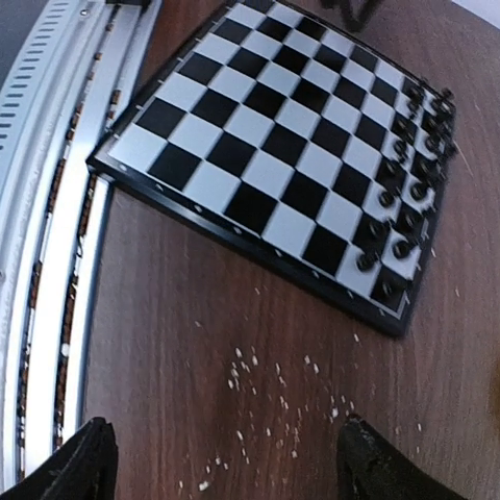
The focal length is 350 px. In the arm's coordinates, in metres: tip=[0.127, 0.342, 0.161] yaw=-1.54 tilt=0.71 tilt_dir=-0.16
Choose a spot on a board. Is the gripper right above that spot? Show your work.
Board: at (278, 135)
Going straight down, the gripper lands at: (189, 386)
Offset right in the picture ≈ 0.068 m
Offset up in the picture ≈ 0.189 m
Picture right, in the arm's axes = (cos(yaw), sin(yaw)) = (cos(-1.54), sin(-1.54)) = (0.031, -1.000)
Picture up, in the arm's axes = (-sin(yaw), cos(yaw)) = (1.000, 0.031)
Move = offset right × picture right + offset up × picture up = 0.068 × (0.031, -1.000) + 0.189 × (1.000, 0.031) = (0.191, -0.062) m
New position = tip + move = (0.127, 0.342) + (0.191, -0.062) = (0.318, 0.280) m
Length of the move = √(0.191² + (-0.062)²) = 0.201 m
Lined up (within 0.02 m)? 0.201 ≥ 0.02, so no
